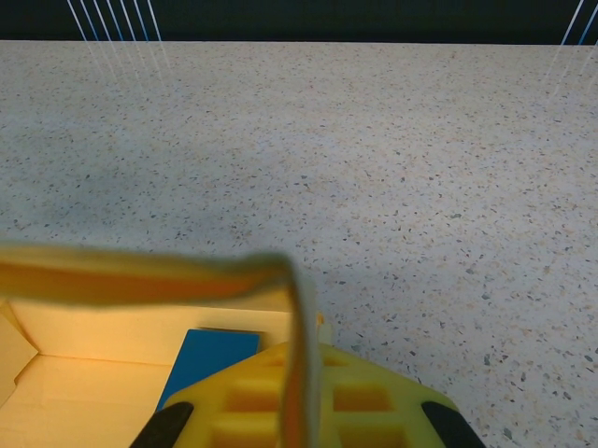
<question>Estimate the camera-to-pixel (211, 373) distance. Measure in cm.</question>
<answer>~13.9 centimeters</answer>
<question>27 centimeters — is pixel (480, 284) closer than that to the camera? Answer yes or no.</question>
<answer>yes</answer>
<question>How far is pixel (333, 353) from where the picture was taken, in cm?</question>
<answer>~8.4 centimeters</answer>
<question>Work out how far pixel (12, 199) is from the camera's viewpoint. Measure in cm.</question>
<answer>~27.2 centimeters</answer>
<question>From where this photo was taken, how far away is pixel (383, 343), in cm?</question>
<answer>~18.4 centimeters</answer>
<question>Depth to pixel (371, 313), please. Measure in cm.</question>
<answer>~19.5 centimeters</answer>
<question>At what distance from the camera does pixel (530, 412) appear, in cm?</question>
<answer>~15.9 centimeters</answer>
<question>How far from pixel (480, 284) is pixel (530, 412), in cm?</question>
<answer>~6.7 centimeters</answer>
